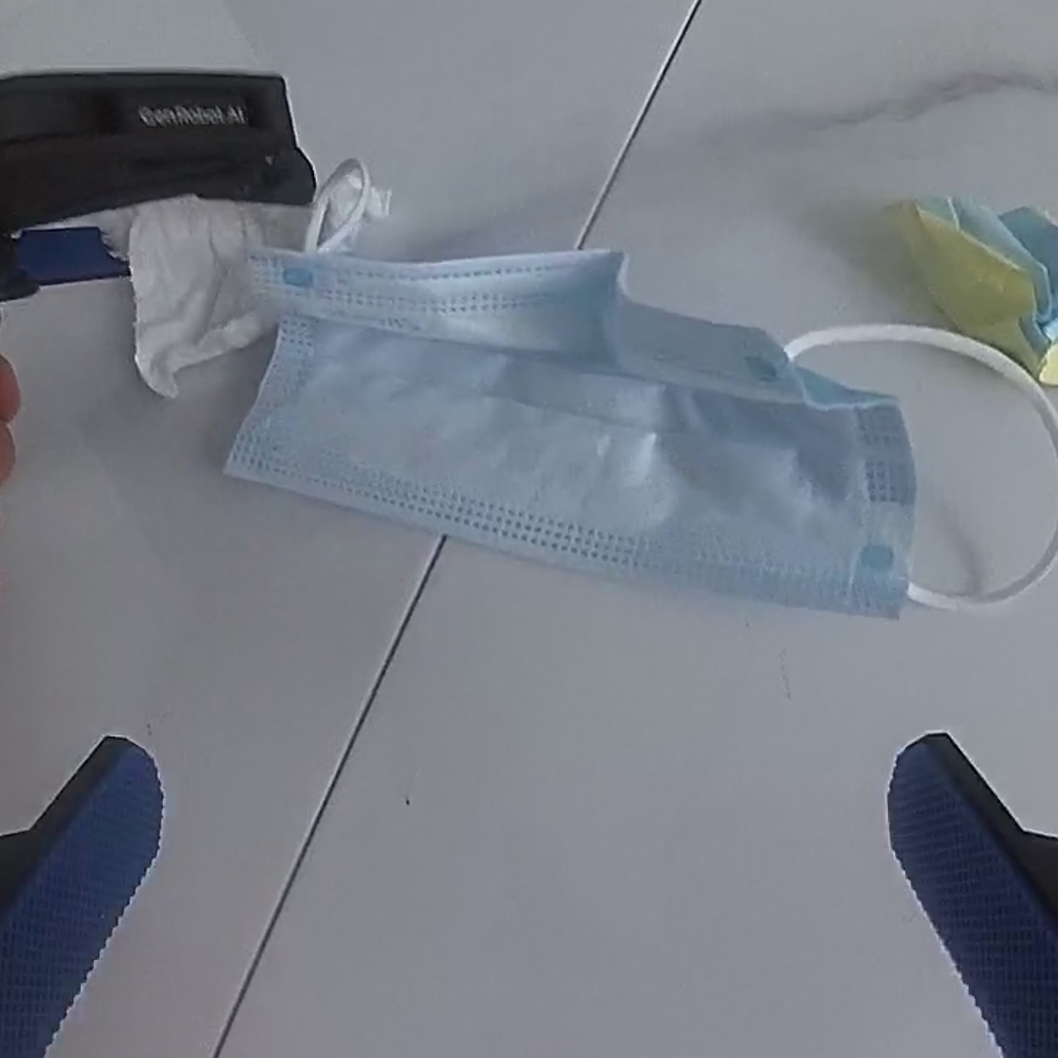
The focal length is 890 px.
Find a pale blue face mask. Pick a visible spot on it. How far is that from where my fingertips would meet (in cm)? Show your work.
Where the fingertips would meet: pixel (529, 743), depth ~ 12.9 cm
Pale blue face mask: pixel (505, 402), depth ~ 22.7 cm
Forward = object depth - fingertip depth = 22.7 - 12.9 = 9.8 cm
Right of the fingertips ~ -0.5 cm
Down from the fingertips ~ -6.1 cm
Straight-line distance = sqrt(forward**2 + right**2 + down**2) = sqrt(9.8**2 + (-0.5)**2 + (-6.1)**2) = 11.6 cm
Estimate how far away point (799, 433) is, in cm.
19.4
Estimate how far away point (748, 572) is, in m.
0.19
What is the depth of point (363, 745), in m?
0.20
